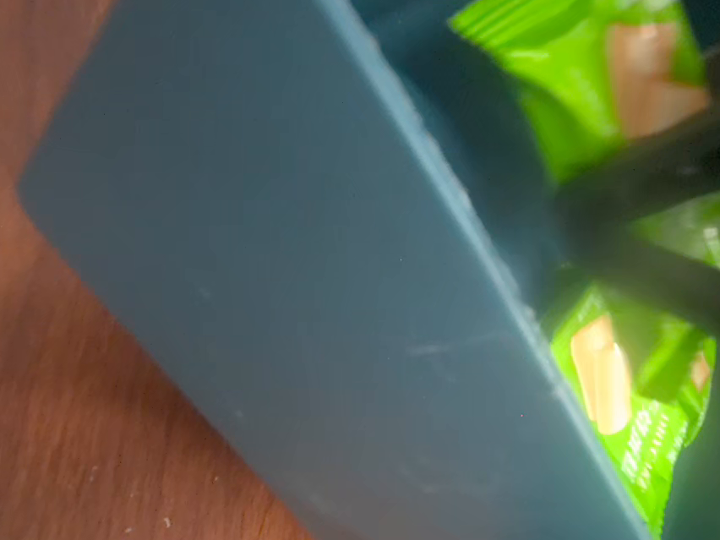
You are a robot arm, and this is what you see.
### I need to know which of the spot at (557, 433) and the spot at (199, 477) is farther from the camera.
spot at (199, 477)

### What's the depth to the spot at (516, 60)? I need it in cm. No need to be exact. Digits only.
12

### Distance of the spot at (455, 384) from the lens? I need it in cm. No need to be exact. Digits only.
7

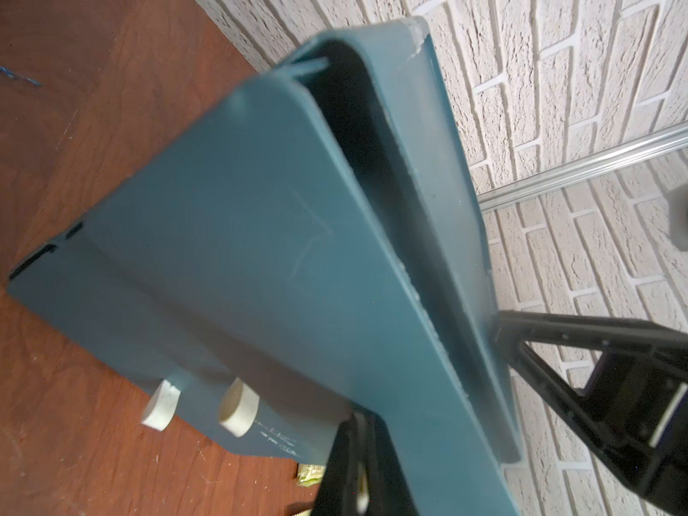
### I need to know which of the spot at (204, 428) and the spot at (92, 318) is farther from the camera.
spot at (204, 428)

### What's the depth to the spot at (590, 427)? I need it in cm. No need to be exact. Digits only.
13

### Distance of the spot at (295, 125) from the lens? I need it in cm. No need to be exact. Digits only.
5

